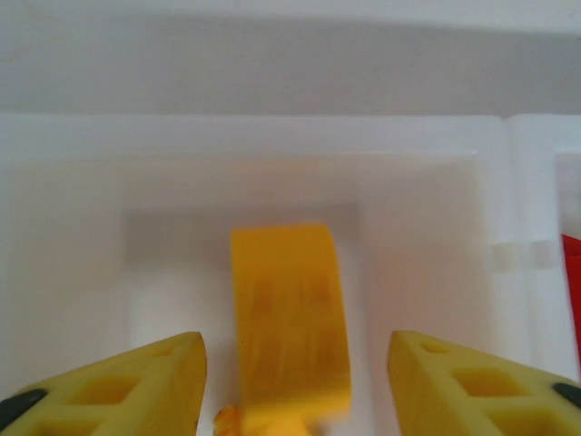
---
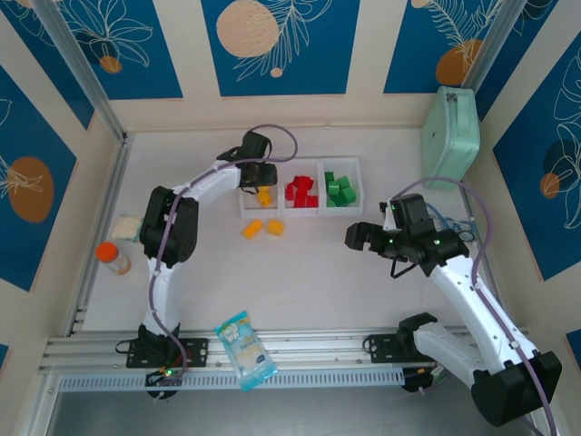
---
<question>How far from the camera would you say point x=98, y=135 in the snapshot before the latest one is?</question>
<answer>It's about 71 mm away.</answer>
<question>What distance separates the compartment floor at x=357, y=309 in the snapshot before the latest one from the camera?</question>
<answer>Approximately 151 mm.</answer>
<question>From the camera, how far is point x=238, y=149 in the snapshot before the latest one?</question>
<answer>Roughly 75 mm.</answer>
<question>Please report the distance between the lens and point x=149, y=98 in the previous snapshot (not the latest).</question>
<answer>The depth is 146 mm.</answer>
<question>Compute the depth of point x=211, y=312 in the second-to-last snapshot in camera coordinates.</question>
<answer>The depth is 146 mm.</answer>
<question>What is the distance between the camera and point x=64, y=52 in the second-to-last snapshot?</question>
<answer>About 141 mm.</answer>
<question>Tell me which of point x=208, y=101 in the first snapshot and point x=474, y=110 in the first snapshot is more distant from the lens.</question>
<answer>Point x=474, y=110 in the first snapshot is further.</answer>
